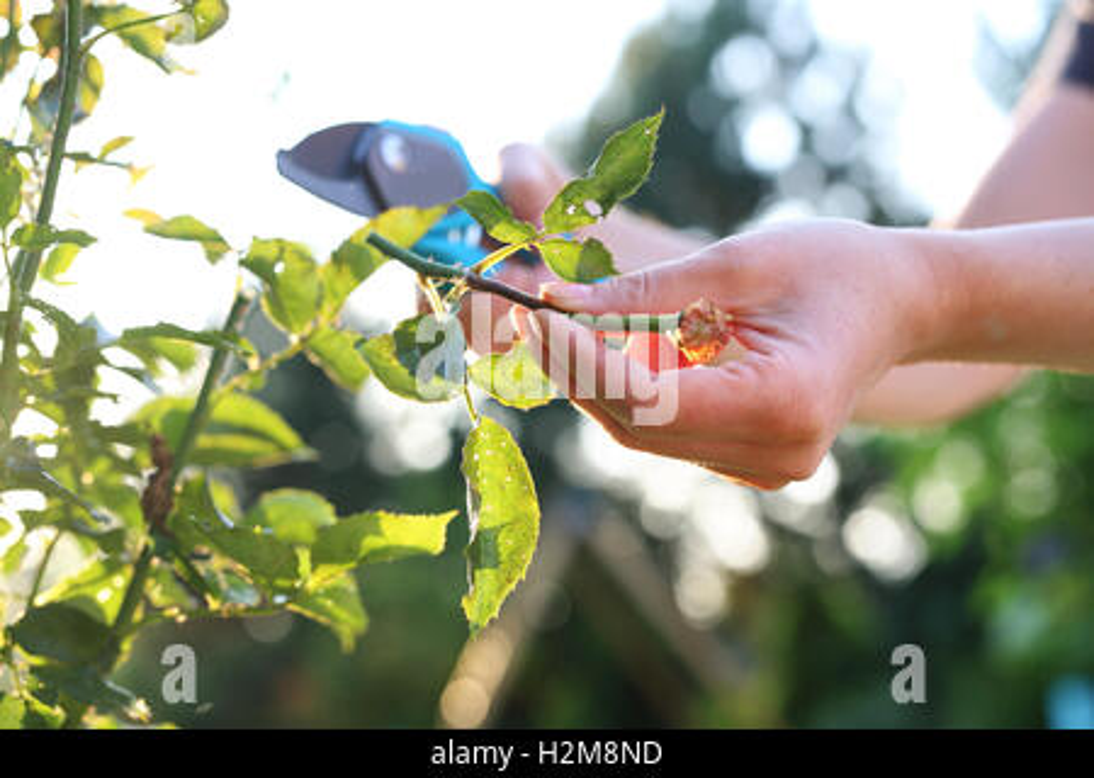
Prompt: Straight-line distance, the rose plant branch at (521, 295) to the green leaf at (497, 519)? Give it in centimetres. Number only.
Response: 7.5

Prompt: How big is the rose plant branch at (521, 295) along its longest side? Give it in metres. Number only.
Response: 0.109

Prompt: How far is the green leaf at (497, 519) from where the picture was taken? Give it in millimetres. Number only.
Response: 533

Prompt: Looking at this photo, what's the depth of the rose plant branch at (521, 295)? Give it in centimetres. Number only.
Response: 54.5

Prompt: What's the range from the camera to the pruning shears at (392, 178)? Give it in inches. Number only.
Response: 26.6

